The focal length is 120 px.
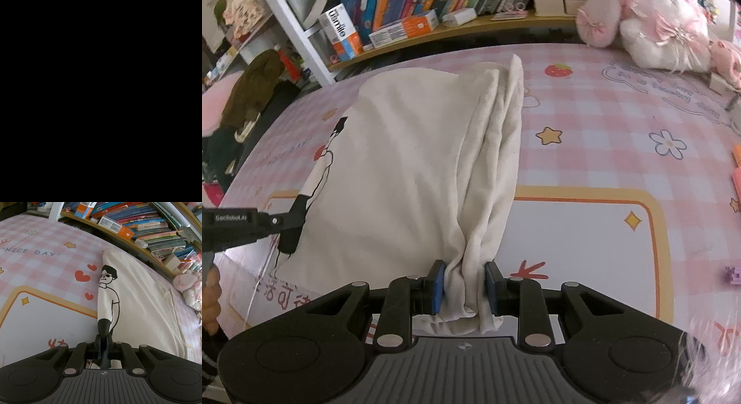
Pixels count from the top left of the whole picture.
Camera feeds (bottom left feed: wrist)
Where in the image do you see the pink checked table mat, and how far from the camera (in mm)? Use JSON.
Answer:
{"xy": [27, 267], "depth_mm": 188}

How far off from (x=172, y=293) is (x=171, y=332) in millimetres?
186

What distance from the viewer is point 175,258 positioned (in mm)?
434

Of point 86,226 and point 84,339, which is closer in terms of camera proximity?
point 84,339

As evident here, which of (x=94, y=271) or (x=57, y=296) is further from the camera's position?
(x=94, y=271)

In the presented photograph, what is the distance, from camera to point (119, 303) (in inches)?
8.33

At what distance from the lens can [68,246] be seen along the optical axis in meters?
0.284

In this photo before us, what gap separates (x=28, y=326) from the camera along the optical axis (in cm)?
13.6

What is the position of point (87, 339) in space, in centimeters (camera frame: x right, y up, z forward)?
(-2.0, -5.4, 16.6)

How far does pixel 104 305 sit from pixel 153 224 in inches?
18.46

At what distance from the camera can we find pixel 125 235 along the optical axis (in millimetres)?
415

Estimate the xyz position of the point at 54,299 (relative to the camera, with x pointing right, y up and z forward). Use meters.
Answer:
(-0.076, 0.006, 0.178)

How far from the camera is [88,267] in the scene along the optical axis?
0.263 m

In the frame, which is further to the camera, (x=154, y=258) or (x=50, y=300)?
(x=154, y=258)

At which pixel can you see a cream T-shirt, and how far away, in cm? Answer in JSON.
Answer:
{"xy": [143, 301], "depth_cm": 23.7}

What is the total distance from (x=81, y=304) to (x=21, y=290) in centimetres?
10.7

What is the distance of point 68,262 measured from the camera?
243 mm

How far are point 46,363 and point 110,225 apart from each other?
1.595ft

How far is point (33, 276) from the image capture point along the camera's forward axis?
18.3 centimetres
